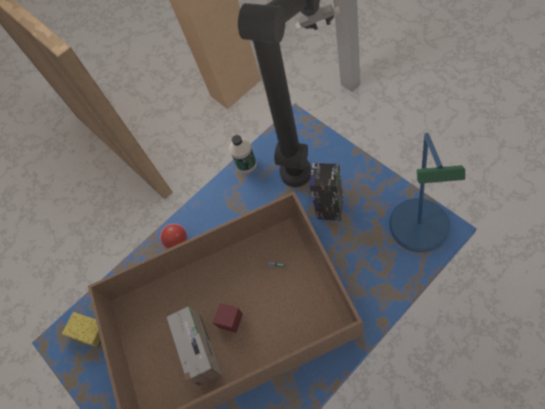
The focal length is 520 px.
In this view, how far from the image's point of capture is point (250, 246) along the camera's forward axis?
148.1 cm

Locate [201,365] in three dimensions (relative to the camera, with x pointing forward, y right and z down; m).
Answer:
(1.249, -0.170, 0.387)

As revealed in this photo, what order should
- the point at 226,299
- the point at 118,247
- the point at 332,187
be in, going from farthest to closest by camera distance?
the point at 118,247 > the point at 226,299 > the point at 332,187

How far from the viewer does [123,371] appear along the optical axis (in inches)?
52.47

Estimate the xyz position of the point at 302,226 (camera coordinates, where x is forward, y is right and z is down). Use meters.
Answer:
(1.480, 0.087, 0.064)

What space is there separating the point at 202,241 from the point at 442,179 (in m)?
0.683

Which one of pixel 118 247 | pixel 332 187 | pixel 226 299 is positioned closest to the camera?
pixel 332 187

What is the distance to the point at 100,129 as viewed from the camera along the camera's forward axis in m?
2.539

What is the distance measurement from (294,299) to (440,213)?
46.7cm

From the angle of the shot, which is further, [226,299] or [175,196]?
[175,196]

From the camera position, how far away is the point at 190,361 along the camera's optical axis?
49.59 inches

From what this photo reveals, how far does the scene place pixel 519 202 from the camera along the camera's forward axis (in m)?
2.367

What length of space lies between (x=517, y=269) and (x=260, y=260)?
135.3 cm

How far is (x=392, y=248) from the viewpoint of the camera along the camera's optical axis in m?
1.404

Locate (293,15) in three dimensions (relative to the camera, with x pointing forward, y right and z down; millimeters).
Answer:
(1195, 48, -438)

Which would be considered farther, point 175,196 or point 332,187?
point 175,196

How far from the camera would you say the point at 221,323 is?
4.372ft

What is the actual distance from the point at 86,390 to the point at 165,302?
29.7 cm

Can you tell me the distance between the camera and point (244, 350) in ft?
4.408

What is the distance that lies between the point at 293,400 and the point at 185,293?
41.6 cm

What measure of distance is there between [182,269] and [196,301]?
4.21 inches

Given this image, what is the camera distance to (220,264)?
1470mm
